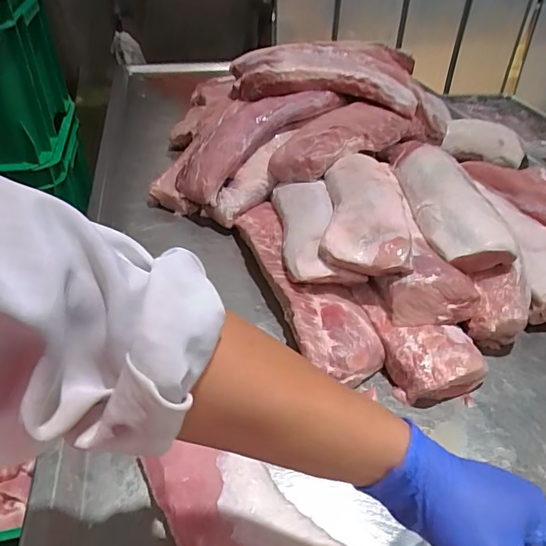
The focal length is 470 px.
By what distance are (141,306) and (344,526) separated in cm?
40.1

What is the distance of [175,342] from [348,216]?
0.543 meters

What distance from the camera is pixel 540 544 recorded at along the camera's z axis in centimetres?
30.6

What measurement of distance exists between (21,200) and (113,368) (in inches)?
4.08

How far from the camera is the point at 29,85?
758mm

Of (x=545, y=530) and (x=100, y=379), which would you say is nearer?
(x=100, y=379)

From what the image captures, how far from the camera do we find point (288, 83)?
1072mm

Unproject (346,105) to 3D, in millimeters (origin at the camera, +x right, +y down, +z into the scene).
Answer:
(170, -387, 1074)

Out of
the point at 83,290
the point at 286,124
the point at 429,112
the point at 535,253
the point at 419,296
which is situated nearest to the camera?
the point at 83,290

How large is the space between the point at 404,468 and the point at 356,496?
0.906 ft

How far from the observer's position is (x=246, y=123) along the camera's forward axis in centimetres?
96.9

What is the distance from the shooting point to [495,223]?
0.728m

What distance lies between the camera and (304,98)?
1.041 m

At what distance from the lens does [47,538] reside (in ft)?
1.542

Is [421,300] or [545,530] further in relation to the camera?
[421,300]

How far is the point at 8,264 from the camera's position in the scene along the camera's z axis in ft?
0.736

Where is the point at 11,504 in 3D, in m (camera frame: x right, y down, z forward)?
(-0.572, 0.506, 1.020)

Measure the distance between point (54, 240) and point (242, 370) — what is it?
0.421 feet

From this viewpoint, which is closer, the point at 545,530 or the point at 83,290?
the point at 83,290

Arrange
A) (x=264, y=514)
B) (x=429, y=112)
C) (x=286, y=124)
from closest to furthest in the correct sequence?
1. (x=264, y=514)
2. (x=286, y=124)
3. (x=429, y=112)

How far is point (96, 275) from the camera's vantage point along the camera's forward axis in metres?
0.260

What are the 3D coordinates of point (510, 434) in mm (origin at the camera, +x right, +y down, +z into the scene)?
(313, 212, 613)

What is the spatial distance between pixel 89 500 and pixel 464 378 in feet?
1.619
